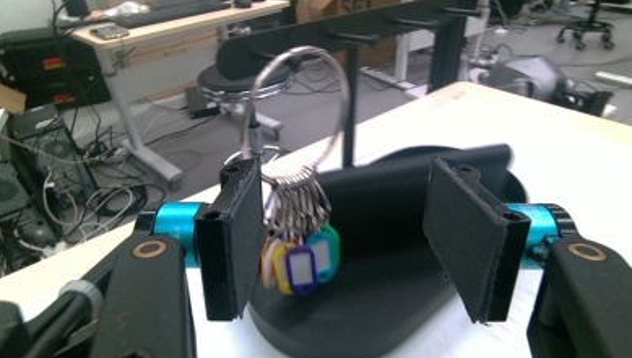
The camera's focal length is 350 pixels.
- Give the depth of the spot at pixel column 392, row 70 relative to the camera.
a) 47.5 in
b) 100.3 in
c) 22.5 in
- b)
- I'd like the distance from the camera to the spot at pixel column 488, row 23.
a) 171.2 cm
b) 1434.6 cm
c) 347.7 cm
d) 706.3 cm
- c)
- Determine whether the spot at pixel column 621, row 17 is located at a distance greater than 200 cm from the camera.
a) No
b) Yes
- b)
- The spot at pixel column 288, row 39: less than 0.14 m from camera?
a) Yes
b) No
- b)
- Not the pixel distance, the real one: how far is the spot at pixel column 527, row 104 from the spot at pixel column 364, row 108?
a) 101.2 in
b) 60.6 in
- b)
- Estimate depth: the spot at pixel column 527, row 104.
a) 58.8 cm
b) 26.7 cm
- a)
